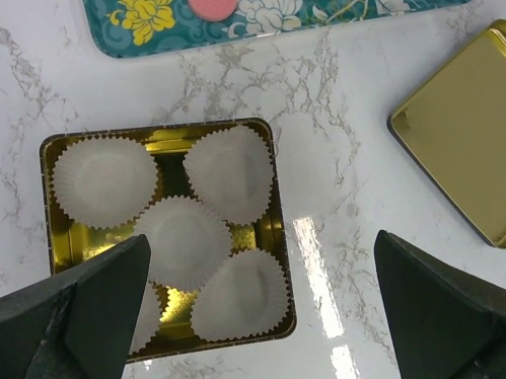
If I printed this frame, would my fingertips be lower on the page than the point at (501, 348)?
no

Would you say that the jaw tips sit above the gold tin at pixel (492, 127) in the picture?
no

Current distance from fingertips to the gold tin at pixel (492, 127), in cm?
35.4

